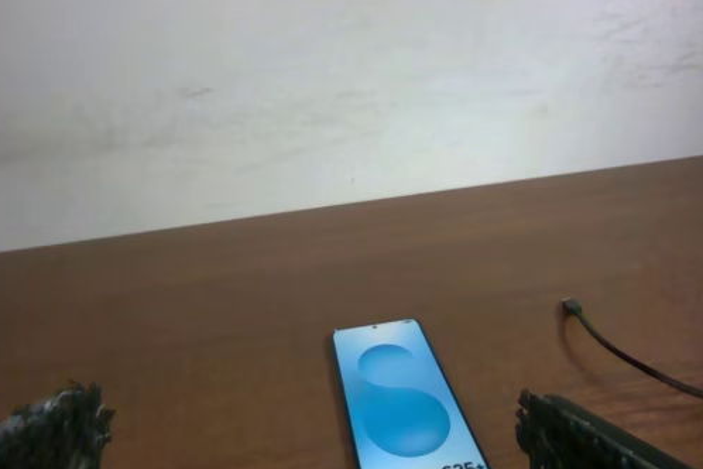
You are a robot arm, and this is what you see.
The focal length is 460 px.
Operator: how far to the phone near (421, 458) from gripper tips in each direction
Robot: 6.0 cm right, 16.1 cm down and 12.2 cm forward from the fingertips.
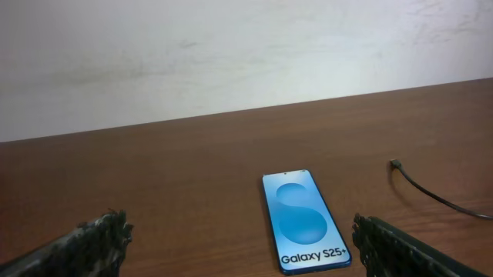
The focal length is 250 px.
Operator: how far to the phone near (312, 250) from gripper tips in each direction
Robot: 7.1 cm right, 15.4 cm down and 11.8 cm forward from the fingertips.
